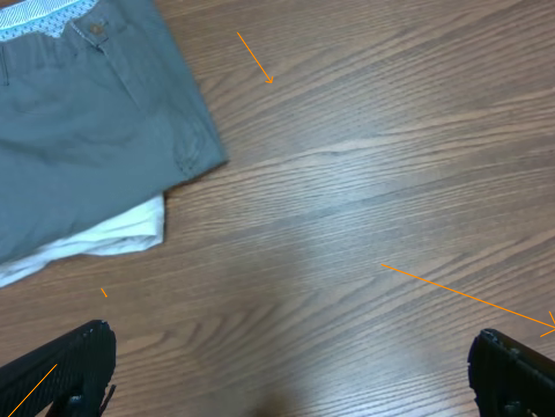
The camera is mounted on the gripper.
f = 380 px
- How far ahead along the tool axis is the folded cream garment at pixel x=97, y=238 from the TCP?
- 27.4 cm.
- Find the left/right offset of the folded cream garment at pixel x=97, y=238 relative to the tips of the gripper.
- Left by 21.0 cm.
